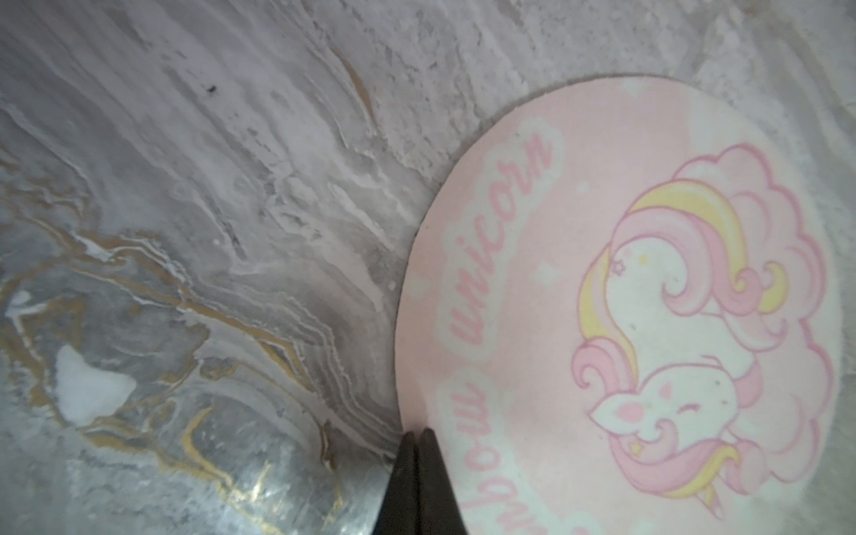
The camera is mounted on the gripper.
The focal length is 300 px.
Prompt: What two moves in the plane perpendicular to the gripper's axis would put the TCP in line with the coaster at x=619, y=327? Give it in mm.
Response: Aligning the claw with the coaster at x=619, y=327 in the gripper's own frame takes 71 millimeters right and 24 millimeters up.

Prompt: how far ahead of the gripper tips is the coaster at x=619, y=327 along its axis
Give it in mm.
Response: Counting only the direction the gripper points, the coaster is ahead of the jaw tips by 24 millimeters.

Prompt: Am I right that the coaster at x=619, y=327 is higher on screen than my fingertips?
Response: Yes.

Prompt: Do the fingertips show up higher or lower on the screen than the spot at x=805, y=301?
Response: In the camera image, the fingertips appear lower than the spot at x=805, y=301.

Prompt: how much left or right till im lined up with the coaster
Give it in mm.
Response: Measured sideways from the fingers, the position of the coaster is 71 millimeters right.

